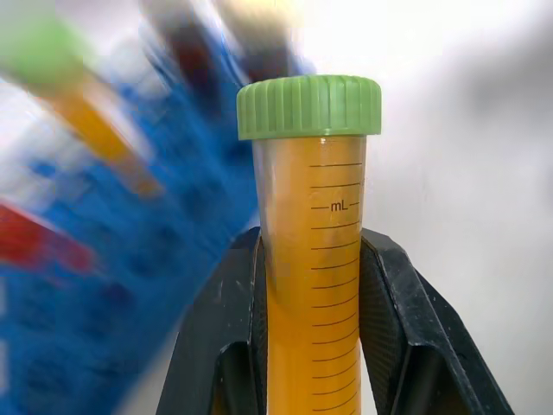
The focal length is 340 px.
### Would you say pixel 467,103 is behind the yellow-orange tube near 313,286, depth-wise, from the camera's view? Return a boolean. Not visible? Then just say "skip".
true

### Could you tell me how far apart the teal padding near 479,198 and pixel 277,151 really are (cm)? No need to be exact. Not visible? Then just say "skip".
skip

